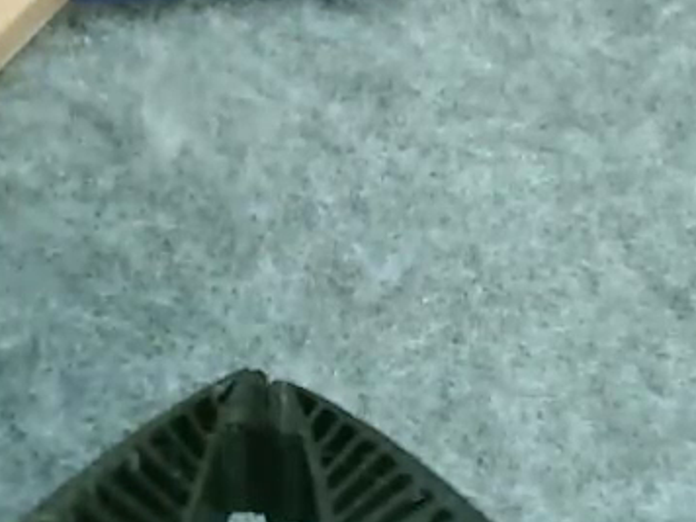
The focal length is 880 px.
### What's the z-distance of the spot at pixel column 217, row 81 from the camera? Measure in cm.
Approx. 16.4cm

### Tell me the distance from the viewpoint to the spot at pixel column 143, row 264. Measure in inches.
Approx. 6.0in

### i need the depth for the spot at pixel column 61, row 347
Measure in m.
Approx. 0.147m

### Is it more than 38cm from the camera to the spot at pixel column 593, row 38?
No

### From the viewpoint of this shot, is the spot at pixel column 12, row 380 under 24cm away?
Yes

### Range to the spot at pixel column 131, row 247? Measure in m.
Approx. 0.153m

